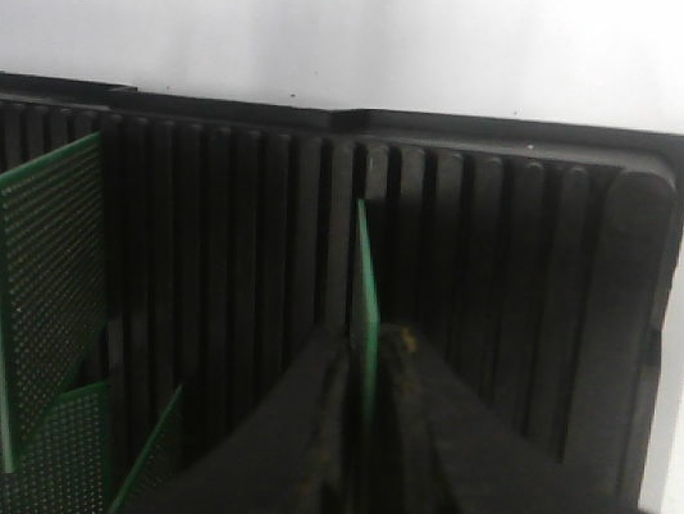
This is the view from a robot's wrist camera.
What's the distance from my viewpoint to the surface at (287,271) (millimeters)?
The camera is separated from the surface at (287,271) by 175 mm.
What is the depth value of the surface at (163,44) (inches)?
The surface at (163,44) has a depth from the camera of 8.6 in.
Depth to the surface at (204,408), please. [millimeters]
The surface at (204,408) sits 198 mm from the camera.
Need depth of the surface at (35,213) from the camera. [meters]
The camera is separated from the surface at (35,213) by 0.142 m.
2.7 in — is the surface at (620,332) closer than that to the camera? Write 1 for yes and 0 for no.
0
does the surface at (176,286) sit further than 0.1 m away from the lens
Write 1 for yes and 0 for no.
1
